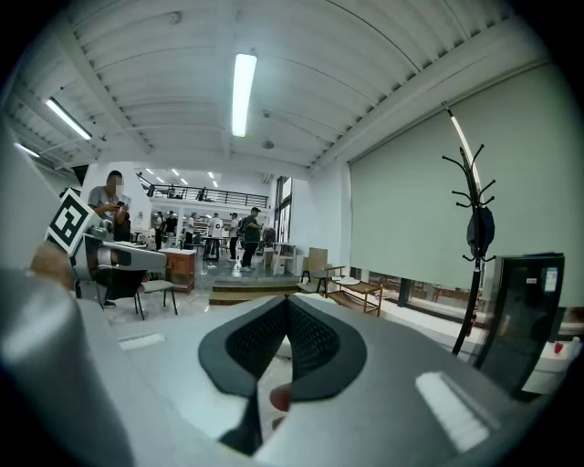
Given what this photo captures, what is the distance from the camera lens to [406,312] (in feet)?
3.476

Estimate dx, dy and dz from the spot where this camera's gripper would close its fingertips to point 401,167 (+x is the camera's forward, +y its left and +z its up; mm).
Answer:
(1204, -1348, 761)

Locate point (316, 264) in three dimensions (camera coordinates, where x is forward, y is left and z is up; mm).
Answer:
(2584, -525, -745)

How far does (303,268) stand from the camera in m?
3.025

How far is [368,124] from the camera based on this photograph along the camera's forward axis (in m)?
1.430

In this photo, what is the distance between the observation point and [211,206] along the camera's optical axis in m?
4.375

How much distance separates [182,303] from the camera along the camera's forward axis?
162.9cm

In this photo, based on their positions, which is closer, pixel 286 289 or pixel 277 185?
pixel 286 289

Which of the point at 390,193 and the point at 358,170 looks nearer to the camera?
the point at 390,193

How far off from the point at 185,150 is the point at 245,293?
304.4 cm

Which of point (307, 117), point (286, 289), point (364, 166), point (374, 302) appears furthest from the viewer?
point (286, 289)

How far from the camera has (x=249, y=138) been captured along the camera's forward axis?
212.5cm

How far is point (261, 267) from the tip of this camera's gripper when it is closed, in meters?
3.736

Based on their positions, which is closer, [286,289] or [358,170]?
[358,170]

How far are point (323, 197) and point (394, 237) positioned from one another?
1.512m

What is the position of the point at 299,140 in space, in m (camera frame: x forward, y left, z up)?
(2.164, -0.187, 1.500)

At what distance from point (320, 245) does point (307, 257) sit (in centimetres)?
51.6

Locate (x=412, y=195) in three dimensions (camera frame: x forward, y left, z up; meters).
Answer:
(1.192, -1.354, 0.337)

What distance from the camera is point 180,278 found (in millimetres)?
1963

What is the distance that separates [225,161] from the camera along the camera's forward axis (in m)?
2.522

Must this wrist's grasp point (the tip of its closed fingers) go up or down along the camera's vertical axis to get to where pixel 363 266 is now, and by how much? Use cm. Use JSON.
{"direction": "down", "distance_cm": 52.5}

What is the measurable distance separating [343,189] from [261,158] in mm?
1811

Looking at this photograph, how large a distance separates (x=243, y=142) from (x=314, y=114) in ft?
4.482

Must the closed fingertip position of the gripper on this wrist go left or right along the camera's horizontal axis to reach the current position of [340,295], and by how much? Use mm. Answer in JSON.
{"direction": "right", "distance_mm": 665}

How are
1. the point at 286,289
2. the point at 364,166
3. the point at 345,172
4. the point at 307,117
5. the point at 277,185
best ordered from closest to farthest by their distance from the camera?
the point at 307,117
the point at 364,166
the point at 345,172
the point at 286,289
the point at 277,185

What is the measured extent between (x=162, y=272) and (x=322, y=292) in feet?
7.422

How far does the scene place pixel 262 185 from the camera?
5.070 meters
